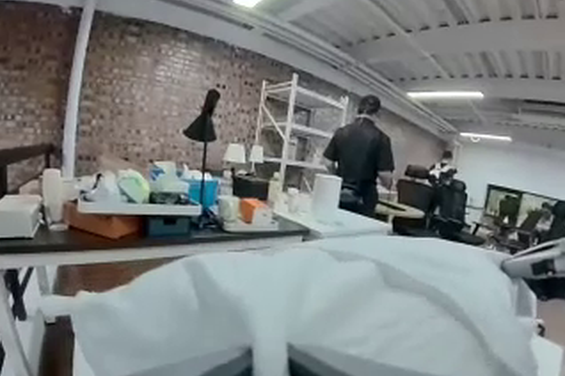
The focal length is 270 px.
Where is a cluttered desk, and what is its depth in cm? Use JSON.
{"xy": [134, 211], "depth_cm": 75.0}
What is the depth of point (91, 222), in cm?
75.7
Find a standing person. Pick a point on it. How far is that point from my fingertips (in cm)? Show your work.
Where the fingertips would meet: at (281, 338), depth: about 11.0 cm
Standing person: at (359, 148), depth: about 179.1 cm
Forward = object depth - fingertip depth = 179.1 - 11.0 = 168.1 cm
Right of the fingertips: about 67.1 cm
Down from the fingertips: about -52.5 cm
Total distance = sqrt(forward^2 + right^2 + down^2) = sqrt(168.1^2 + 67.1^2 + (-52.5)^2) = 188.5 cm
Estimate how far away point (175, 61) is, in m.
2.65
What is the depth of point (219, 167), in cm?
325.5
